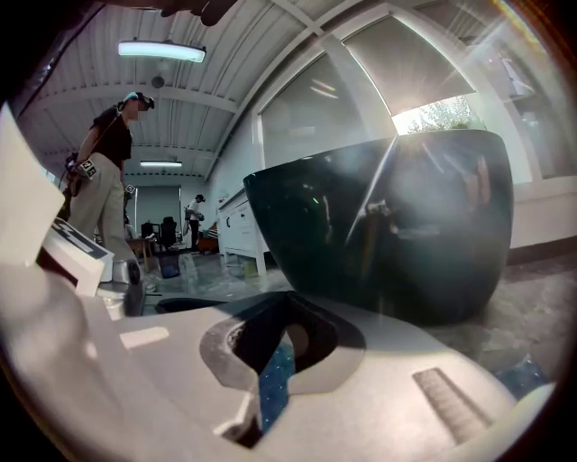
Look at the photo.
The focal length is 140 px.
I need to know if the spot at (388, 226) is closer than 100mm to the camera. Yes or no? no
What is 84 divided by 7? 12
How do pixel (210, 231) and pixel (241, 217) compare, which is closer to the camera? pixel (241, 217)
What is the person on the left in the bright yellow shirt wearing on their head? The shirt is dark, not yellow; they're wearing a dark cap or headgear.
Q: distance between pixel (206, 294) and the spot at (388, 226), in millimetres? about 994mm
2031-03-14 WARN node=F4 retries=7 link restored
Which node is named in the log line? The log line names node F4.
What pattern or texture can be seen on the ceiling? The ceiling has a pattern of parallel ridges or grooves.
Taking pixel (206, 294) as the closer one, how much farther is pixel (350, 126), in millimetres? about 260mm
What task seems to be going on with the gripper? Unclear; perhaps handling a dark green object
